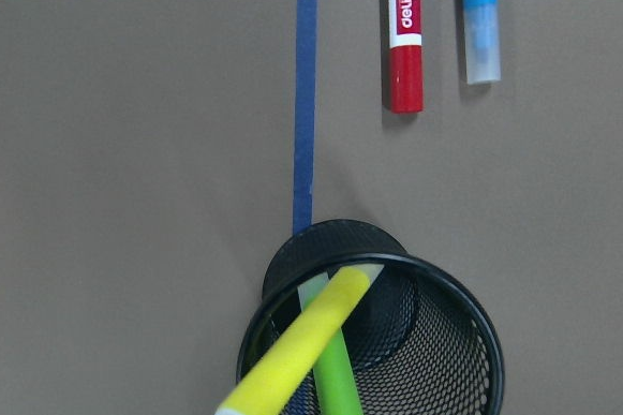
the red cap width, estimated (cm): 1.5
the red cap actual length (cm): 3.1
